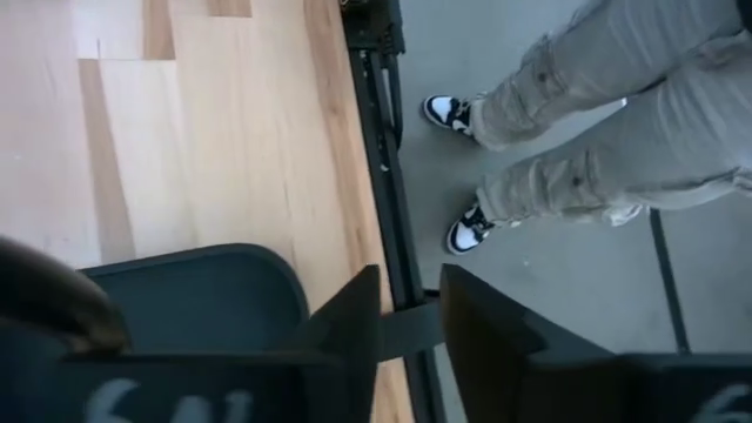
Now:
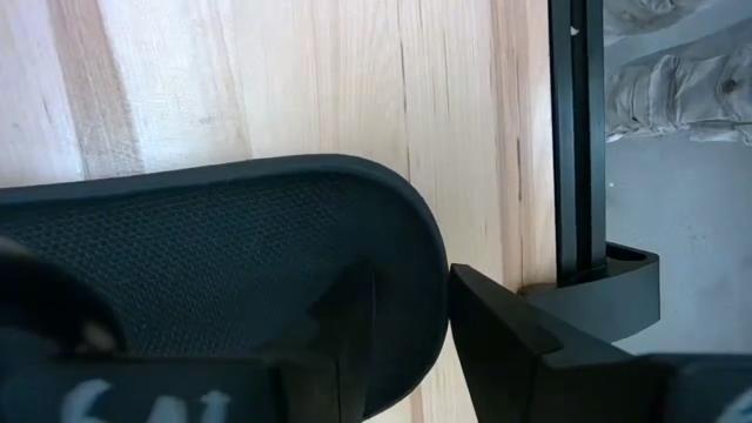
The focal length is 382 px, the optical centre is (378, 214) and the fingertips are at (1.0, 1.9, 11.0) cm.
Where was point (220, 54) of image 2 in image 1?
[183, 196]
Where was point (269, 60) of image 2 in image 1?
[211, 196]
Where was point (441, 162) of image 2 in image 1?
[310, 245]
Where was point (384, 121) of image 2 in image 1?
[277, 224]
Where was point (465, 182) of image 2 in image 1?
[327, 255]
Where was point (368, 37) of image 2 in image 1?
[266, 178]
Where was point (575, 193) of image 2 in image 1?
[398, 261]
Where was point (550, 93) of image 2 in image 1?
[374, 203]
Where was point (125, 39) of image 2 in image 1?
[131, 186]
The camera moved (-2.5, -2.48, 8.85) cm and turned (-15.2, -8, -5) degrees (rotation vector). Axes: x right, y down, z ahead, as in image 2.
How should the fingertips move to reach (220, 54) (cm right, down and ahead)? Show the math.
Match in image 1: (183, 196)
Lens distortion: small, but the point shifts too little to triangulate reliably
Depth: about 9.8 cm
Right of the camera = (x - centre x) * depth / focal length = (220 - 378) * 9.8 / 382 = -4.1 cm
Down from the camera = (y - centre y) * depth / focal length = (54 - 214) * 9.8 / 382 = -4.1 cm
From the fingertips = (right, down, depth) - fingertips = (-4.1, -4.1, 9.8) - (1.0, 1.9, 11.0) = (-5.1, -6.0, -1.2) cm
Is that point where the fingertips would close? no
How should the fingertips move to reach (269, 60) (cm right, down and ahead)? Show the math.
Match in image 1: (211, 196)
Lens distortion: small
Without the rotation = (211, 196) rotated by (15.2, 8, 5) degrees = (271, 82)
Shift in y = 82 - 60 = 22 px
Pixels from centre = 82 - 214 = -132 px
Depth = (focal length * move down - pixels from centre * move ahead) / shift = (382 * (-2.48) - (-132) * 8.85) / 22 = (-947.36 - (-1168.2)) / 22 = 220.84 / 22 = 10.0 cm
Right of the camera = (x - centre x) * depth / focal length = (269 - 378) * 10.0 / 382 = -2.9 cm
Down from the camera = (y - centre y) * depth / focal length = (60 - 214) * 10.0 / 382 = -4.0 cm
From the fingertips = (right, down, depth) - fingertips = (-2.9, -4.0, 10.0) - (1.0, 1.9, 11.0) = (-3.9, -5.9, -1.0) cm
Is that point where the fingertips would close? no
